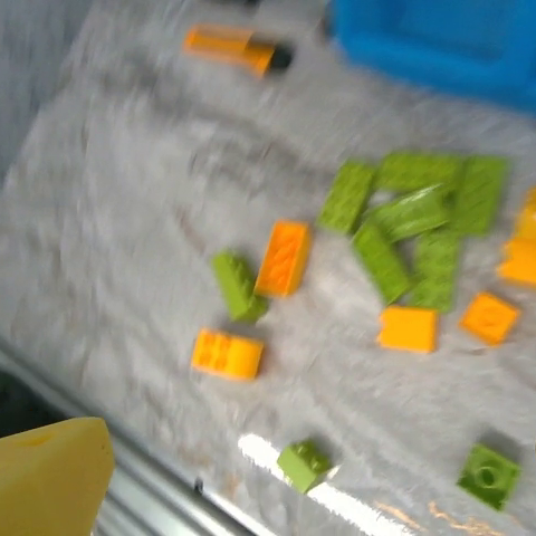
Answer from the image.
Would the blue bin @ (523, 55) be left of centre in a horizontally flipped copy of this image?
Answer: yes
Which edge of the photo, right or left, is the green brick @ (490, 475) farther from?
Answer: left
